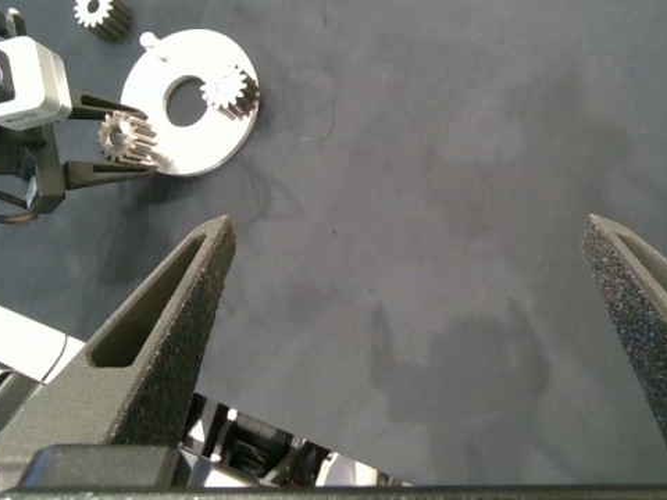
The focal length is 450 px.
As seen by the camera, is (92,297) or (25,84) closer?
(25,84)

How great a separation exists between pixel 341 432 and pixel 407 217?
0.590ft

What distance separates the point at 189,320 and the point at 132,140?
351 millimetres

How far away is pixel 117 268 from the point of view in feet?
1.411

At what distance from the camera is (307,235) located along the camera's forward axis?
15.12 inches

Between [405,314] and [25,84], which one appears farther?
[405,314]

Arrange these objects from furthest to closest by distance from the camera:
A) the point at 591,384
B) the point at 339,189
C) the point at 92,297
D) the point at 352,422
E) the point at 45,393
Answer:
1. the point at 92,297
2. the point at 339,189
3. the point at 352,422
4. the point at 591,384
5. the point at 45,393

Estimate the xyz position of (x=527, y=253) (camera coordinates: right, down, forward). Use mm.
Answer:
(148, 3, 334)

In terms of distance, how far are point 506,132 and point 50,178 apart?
0.341m

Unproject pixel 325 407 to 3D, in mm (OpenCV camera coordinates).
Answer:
(-5, 127, 363)

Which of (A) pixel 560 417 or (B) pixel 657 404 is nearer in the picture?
(B) pixel 657 404

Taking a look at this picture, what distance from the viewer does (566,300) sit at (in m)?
0.323

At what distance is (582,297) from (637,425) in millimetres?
96

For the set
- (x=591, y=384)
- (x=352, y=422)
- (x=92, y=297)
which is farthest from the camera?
(x=92, y=297)

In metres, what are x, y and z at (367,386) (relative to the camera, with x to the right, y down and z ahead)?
(0.028, 0.108, 0.356)

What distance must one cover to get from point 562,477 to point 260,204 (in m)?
0.317

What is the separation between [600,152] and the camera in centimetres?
32.7

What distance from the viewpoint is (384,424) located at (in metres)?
0.349

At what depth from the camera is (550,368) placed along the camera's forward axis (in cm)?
32.1

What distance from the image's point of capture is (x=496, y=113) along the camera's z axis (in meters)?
0.352

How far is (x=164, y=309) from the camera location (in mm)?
95

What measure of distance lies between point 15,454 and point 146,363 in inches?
0.80

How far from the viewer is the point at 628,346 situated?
0.097 meters
